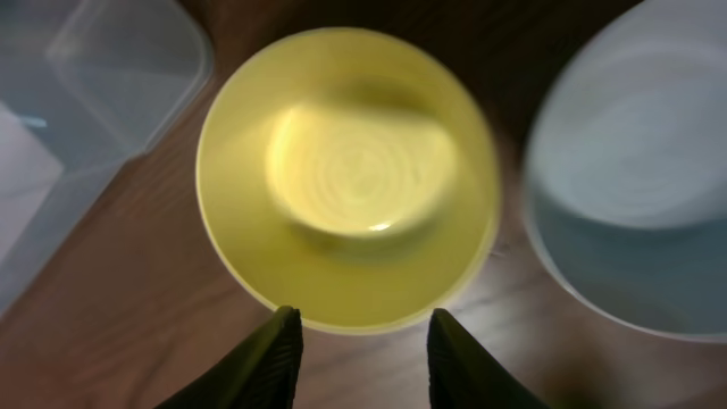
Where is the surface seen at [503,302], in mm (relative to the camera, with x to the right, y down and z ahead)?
(73, 51, 186)

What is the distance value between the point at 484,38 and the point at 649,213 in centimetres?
10.6

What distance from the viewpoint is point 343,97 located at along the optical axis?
175mm

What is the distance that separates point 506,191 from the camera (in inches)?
6.83

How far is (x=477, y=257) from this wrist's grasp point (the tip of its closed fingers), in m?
0.063

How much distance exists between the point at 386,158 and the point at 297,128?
4.7 centimetres

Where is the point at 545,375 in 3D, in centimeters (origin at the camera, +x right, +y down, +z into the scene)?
(9.7, 9.1, 19.2)

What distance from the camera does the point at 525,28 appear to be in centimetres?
15.5

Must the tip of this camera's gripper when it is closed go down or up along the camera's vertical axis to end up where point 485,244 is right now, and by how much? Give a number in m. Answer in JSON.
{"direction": "up", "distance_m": 0.019}

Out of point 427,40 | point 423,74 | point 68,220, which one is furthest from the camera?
point 68,220

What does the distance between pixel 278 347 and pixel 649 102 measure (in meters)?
0.173

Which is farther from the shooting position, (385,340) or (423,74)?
(385,340)

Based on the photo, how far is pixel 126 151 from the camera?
0.676ft

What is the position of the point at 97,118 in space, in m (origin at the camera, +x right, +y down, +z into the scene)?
(-0.147, -0.047, 0.204)

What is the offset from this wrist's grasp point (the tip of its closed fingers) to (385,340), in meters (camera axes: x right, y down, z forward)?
(0.014, 0.042, 0.110)

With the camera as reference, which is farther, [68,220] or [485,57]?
[68,220]

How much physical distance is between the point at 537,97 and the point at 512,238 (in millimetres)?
66

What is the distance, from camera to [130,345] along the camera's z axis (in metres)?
0.243

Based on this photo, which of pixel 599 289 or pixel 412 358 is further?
pixel 412 358

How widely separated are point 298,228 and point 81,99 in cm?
14.2

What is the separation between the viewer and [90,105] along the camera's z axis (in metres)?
0.203

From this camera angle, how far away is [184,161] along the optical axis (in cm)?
20.1

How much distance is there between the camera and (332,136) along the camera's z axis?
7.12 inches

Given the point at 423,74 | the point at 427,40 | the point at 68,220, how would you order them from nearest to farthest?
the point at 423,74, the point at 427,40, the point at 68,220

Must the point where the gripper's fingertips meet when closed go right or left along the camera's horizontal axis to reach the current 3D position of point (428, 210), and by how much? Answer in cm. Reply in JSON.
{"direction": "right", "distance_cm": 3.4}

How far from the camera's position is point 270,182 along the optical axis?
0.189m

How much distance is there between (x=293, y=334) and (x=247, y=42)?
0.474 feet
